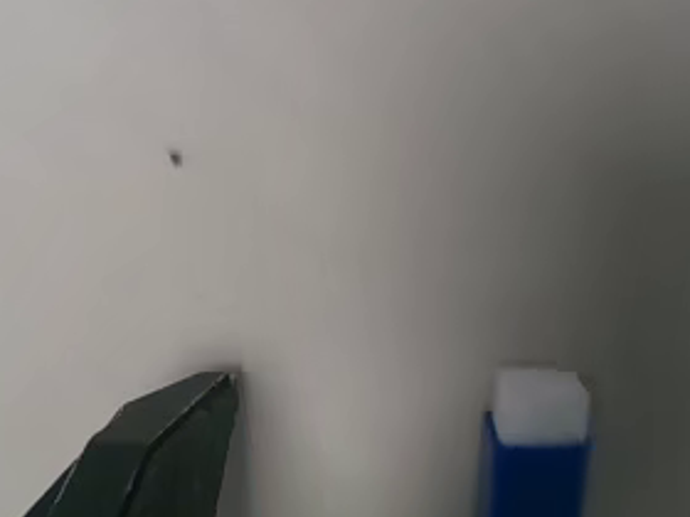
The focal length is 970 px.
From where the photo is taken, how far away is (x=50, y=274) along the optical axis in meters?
0.119

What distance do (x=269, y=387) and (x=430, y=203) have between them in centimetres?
3.2

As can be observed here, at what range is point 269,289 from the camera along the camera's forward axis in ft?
0.398

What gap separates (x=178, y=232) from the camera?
0.118 m

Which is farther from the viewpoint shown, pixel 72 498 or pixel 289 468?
pixel 289 468

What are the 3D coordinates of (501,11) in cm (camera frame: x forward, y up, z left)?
(11.2, 2.8, -1.8)

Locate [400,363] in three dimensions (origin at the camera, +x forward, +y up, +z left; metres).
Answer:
(0.126, -0.014, -0.007)

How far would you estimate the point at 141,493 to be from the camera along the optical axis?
0.091 metres

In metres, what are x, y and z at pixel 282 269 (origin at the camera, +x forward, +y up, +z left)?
(0.121, -0.001, 0.008)

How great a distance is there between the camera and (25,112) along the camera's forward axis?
11.3 centimetres

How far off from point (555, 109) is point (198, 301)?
0.162 ft

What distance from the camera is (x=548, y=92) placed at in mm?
115

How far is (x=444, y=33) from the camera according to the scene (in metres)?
0.112

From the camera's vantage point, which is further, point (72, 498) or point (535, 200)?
point (535, 200)

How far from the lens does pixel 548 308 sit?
12.4 cm

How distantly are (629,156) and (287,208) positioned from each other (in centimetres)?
4.2

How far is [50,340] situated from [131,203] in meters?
0.021

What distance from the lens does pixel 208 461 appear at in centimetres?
11.3

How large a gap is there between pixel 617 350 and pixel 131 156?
6.6 cm

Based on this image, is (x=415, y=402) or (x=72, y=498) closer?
(x=72, y=498)
